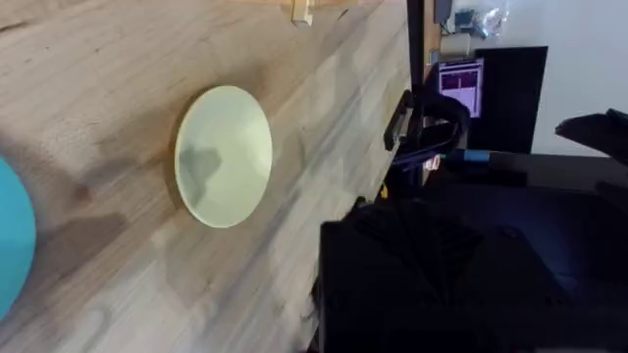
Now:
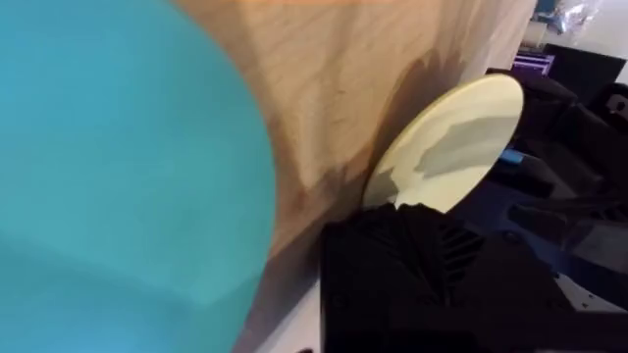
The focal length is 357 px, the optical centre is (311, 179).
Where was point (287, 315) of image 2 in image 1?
[122, 281]
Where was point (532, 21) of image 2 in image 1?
[455, 34]
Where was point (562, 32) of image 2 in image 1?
[486, 37]
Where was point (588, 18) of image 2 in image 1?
[503, 20]
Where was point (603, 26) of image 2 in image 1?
[518, 24]
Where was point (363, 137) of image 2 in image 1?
[149, 150]
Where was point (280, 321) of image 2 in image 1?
[112, 285]
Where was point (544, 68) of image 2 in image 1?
[477, 70]
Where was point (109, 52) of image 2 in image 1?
out of view
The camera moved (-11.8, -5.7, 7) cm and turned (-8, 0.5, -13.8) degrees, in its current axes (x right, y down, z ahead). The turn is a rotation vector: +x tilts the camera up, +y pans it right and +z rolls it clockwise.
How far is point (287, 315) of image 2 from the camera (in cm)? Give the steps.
Same point in image 1: (122, 281)
Lens distortion: small
With the camera's turn undone = (122, 281) rotated by (8, -0.5, 13.8) degrees = (109, 183)
Shift in x = 109 − 287 = -178 px
Pixels from centre = 109 − 311 = -202 px
Depth = (focal length × move right − pixels from centre × move ahead) / shift = (357 × (-11.8) − (-202) × 7) / (-178) = (-4212.6 − (-1414)) / (-178) = -2798.6 / (-178) = 15.7 cm
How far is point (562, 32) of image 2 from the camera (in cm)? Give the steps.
Same point in image 1: (486, 37)
Lens distortion: small
With the camera's turn undone = (486, 37) rotated by (8, -0.5, 13.8) degrees = (529, 27)
Shift in x = 529 − 562 = -33 px
Pixels from centre = 529 − 311 = 218 px
Depth = (focal length × move right − pixels from centre × move ahead) / shift = (357 × (-11.8) − 218 × 7) / (-33) = (-4212.6 − 1526) / (-33) = -5738.6 / (-33) = 173.9 cm
